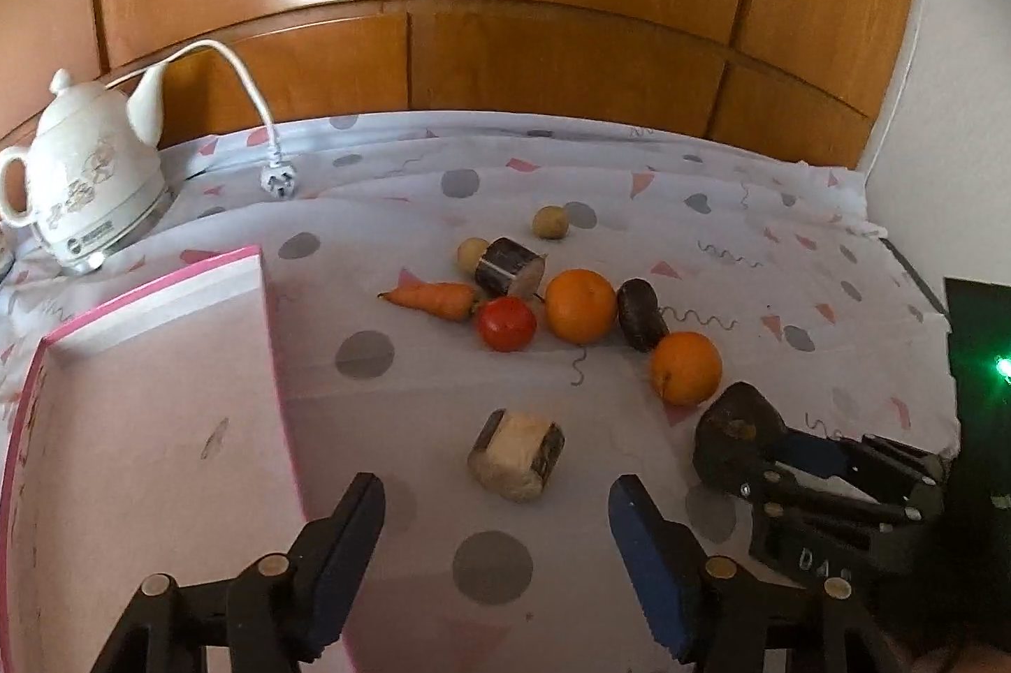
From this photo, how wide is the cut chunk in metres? 0.030 m
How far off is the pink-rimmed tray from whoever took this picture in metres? 0.203 m
